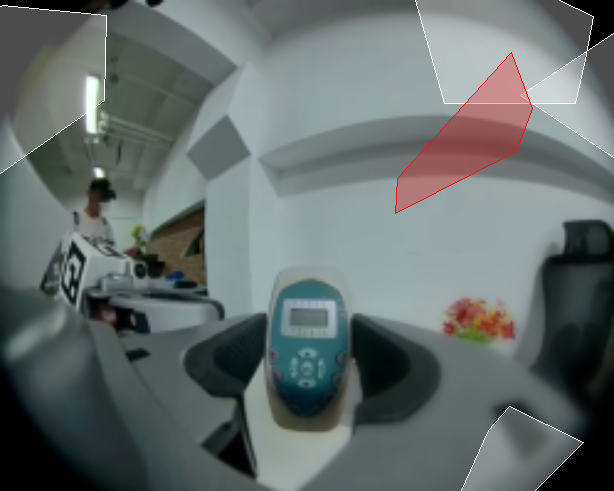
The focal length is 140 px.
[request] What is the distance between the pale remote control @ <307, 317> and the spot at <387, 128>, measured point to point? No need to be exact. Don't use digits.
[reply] Six hundred twenty millimetres
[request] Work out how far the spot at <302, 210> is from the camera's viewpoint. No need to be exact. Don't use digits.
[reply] Six hundred sixty-two millimetres
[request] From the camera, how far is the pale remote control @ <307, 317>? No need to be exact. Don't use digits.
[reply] Eighty-five millimetres
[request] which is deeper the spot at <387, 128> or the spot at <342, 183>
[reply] The spot at <342, 183>
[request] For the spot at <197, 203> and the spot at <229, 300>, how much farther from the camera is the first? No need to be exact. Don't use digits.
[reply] Three hundred three millimetres
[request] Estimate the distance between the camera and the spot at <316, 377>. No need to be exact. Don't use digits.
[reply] Sixty-seven millimetres
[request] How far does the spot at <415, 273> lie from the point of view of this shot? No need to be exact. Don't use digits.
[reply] Four hundred sixty millimetres
